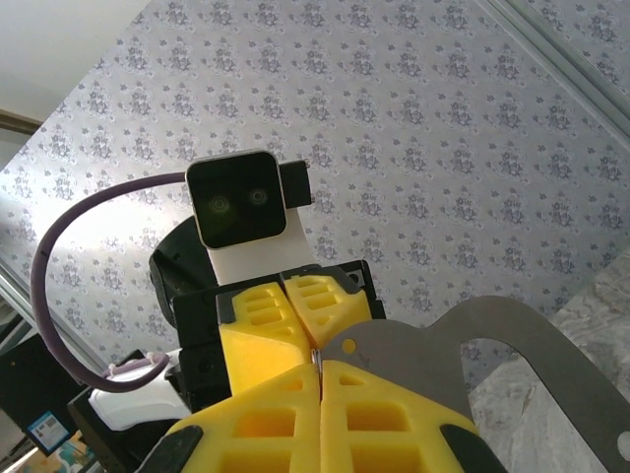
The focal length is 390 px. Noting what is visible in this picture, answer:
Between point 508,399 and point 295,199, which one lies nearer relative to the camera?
point 295,199

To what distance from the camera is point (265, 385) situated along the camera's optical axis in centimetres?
7.9

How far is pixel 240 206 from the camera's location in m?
0.18

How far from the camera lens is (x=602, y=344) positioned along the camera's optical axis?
51.6 centimetres

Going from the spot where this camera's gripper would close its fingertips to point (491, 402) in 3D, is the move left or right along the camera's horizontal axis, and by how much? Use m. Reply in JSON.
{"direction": "right", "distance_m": 0.276}

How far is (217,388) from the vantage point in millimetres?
175

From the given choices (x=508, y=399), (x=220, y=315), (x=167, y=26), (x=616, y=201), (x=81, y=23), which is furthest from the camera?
(x=81, y=23)

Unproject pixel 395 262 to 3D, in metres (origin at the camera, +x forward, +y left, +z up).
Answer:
(0.723, -0.148, -0.048)

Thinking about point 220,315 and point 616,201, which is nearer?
point 220,315

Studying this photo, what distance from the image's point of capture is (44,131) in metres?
0.76

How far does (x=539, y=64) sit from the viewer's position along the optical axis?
689 millimetres

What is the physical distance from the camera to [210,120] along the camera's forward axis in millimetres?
738

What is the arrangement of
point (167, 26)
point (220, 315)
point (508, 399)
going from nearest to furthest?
point (220, 315) < point (508, 399) < point (167, 26)

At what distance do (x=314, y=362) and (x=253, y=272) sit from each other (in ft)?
0.31

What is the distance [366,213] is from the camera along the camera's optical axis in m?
0.72

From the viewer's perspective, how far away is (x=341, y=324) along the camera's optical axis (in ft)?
0.39

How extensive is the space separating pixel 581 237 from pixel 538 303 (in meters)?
0.14

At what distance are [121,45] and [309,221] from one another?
50.4cm

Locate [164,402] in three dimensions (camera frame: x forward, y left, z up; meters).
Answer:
(0.335, 0.133, -0.145)

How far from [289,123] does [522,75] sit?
1.420 feet

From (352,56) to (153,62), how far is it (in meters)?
0.39

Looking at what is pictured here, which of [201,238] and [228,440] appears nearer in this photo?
[228,440]

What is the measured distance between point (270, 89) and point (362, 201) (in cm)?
27.6

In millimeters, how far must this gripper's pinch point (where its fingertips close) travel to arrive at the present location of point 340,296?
50

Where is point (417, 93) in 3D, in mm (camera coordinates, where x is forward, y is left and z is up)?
(708, -188, 266)

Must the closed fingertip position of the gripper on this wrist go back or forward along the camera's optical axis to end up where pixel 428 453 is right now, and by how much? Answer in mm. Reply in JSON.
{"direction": "back", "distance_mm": 37}

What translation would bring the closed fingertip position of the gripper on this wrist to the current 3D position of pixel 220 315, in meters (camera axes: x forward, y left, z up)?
(0.044, 0.035, 0.007)
